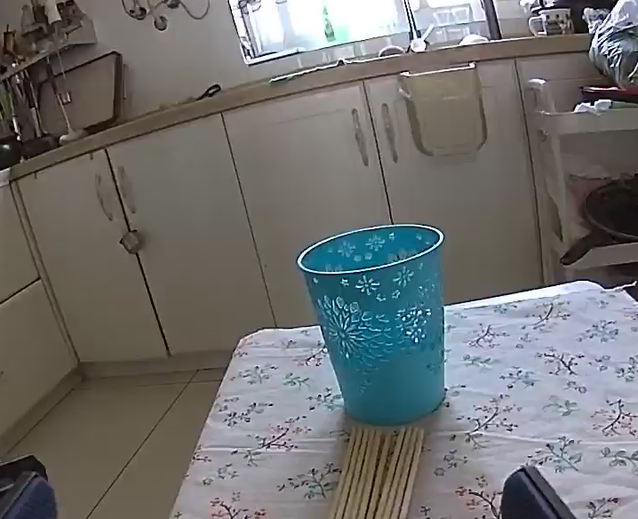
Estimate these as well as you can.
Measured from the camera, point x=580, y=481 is 34.8 cm away.
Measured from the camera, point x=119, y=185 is 146.1 cm away.
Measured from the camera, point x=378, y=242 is 54.9 cm away.
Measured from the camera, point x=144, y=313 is 158.3 cm away.
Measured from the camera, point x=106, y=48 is 186.0 cm away.
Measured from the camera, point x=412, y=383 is 47.2 cm away.
